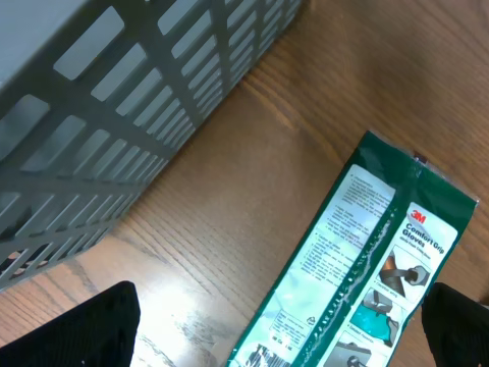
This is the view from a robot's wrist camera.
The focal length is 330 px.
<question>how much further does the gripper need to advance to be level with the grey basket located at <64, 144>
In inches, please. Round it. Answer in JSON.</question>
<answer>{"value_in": 2}</answer>
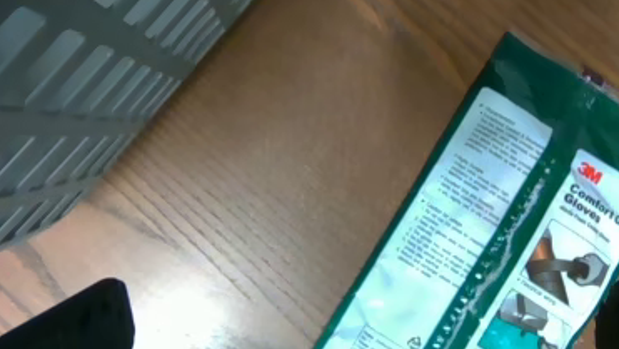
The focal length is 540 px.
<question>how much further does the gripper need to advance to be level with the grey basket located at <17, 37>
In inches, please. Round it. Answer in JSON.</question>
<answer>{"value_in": 2}</answer>
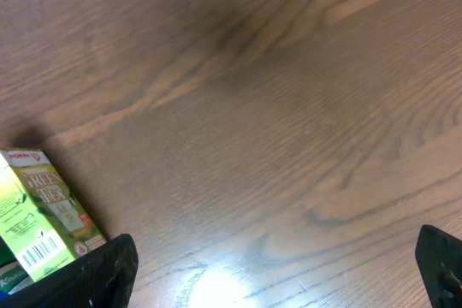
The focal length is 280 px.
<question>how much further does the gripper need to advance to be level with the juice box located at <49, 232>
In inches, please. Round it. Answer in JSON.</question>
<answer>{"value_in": 4}</answer>
